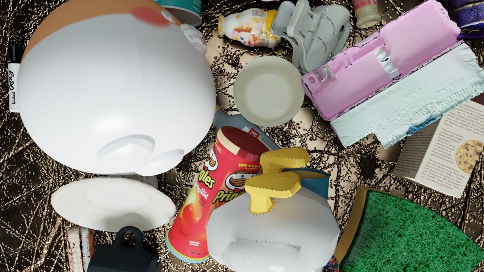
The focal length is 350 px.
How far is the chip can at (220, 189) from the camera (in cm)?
55.3
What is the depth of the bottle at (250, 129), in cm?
59.8
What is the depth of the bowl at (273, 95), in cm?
58.7
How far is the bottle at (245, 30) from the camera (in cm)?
59.1
